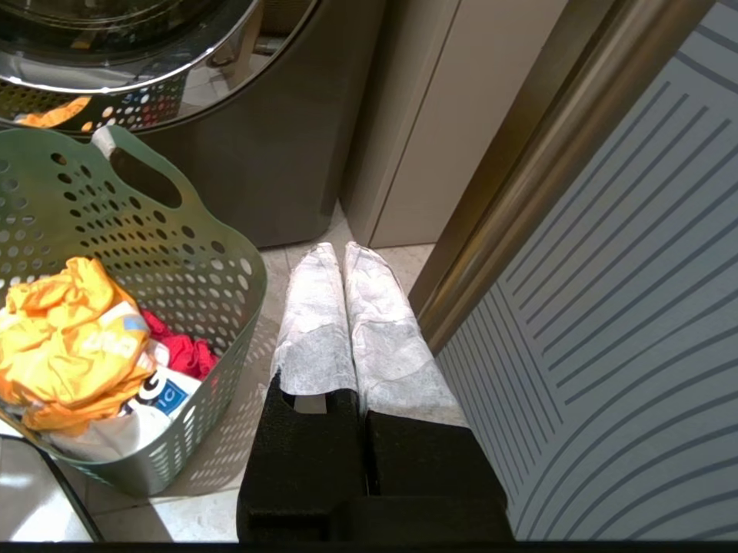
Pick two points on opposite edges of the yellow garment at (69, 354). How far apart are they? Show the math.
Physical size ≈ 20.9 cm
Endpoints: (30, 284), (104, 417)
Size in the image = √((104 − 30)² + (417 − 284)²) = 152 px
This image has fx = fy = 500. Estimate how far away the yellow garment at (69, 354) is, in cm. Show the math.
Depth = focal length × physical size / size in the image = 500 × 20.9 / 152 = 68.8 cm
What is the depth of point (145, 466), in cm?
49.7
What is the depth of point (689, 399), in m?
0.225
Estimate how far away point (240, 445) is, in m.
0.710
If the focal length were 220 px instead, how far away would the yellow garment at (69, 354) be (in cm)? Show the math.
Depth = focal length × physical size / size in the image = 220 × 20.9 / 152 = 30.2 cm
